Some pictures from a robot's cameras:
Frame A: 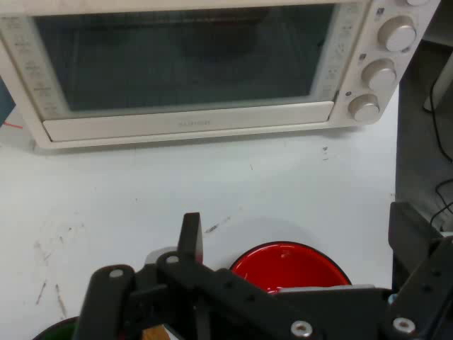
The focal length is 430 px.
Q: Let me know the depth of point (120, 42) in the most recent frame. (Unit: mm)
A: 483 millimeters
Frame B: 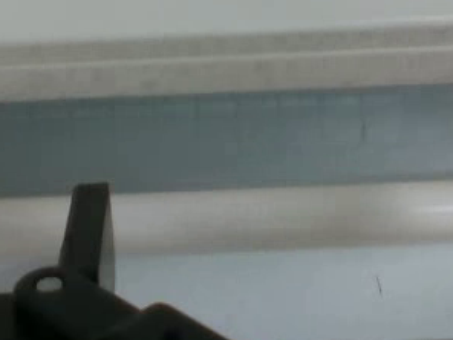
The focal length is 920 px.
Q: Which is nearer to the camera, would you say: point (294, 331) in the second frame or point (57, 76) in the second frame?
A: point (57, 76) in the second frame
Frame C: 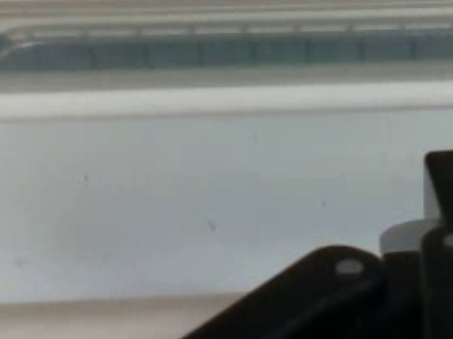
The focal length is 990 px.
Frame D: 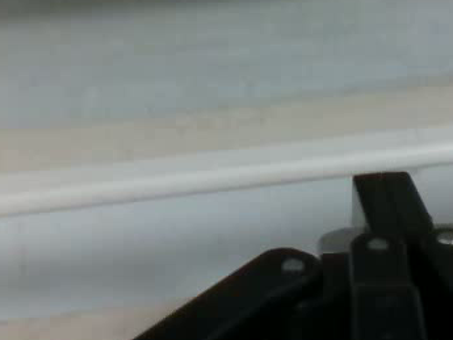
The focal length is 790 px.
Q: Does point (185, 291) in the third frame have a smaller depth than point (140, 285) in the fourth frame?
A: no
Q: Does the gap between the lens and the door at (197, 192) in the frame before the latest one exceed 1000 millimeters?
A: no
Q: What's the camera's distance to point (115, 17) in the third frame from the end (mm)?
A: 254 millimeters
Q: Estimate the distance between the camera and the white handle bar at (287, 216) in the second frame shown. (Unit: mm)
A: 262 millimeters
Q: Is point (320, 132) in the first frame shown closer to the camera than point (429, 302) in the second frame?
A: no
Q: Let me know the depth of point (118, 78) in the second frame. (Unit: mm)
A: 273 millimeters
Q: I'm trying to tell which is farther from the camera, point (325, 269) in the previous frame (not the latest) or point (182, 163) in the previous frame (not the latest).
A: point (182, 163) in the previous frame (not the latest)
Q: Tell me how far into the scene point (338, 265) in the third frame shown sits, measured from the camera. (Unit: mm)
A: 140 millimeters
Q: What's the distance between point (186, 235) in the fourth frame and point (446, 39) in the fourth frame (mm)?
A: 165 millimeters
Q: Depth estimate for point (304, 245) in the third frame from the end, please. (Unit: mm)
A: 267 millimeters
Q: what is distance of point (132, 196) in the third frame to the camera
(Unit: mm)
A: 447 millimeters
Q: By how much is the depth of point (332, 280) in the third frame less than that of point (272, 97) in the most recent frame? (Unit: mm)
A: 253 millimeters
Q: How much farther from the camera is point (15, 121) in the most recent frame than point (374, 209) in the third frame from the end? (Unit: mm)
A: 130 millimeters
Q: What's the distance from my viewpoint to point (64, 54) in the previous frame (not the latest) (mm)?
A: 439 millimeters
